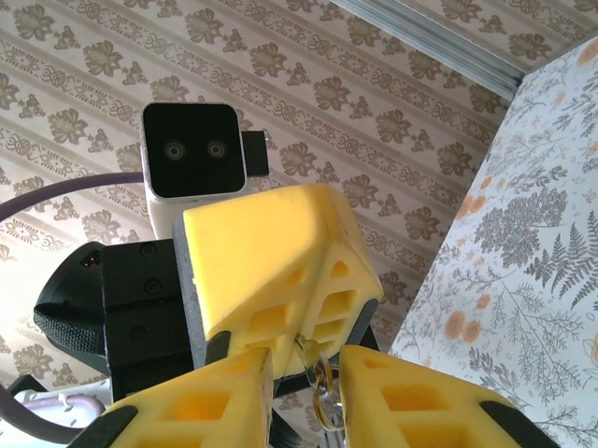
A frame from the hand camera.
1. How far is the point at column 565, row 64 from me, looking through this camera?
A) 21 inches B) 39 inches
A) 21 inches
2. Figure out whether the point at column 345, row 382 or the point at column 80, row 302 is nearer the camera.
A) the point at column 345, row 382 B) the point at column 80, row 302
A) the point at column 345, row 382
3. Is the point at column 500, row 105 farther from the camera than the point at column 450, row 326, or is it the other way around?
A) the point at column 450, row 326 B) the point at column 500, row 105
B) the point at column 500, row 105
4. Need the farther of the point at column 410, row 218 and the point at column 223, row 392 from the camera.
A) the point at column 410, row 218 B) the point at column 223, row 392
A) the point at column 410, row 218
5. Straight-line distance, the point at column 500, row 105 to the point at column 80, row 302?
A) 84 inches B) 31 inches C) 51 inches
B) 31 inches
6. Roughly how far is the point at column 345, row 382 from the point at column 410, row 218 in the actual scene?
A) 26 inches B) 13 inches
A) 26 inches
